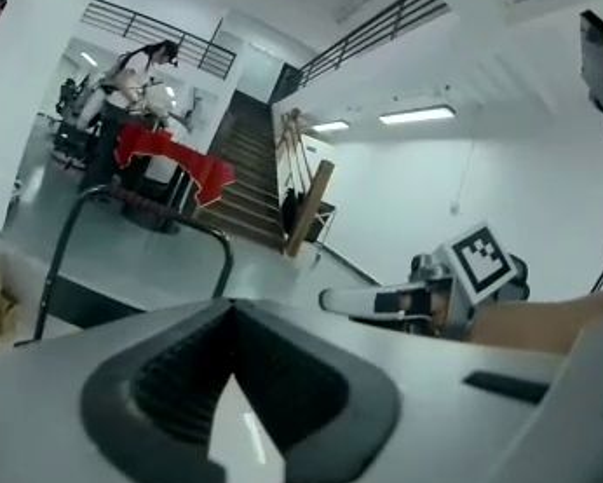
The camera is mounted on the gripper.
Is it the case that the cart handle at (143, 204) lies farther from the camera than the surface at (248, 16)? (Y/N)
N
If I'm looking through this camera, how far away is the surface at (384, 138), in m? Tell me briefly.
Estimated at 4.26 meters.
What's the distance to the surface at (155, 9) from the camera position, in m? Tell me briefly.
It's roughly 4.38 meters from the lens.
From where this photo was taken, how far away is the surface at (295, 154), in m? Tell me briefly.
I'd say 4.18 meters.
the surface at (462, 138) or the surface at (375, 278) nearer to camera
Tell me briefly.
The surface at (462, 138).
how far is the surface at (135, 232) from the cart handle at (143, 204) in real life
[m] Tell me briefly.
My estimate is 1.36 meters.
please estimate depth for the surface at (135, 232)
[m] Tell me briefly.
Close to 1.76 meters.
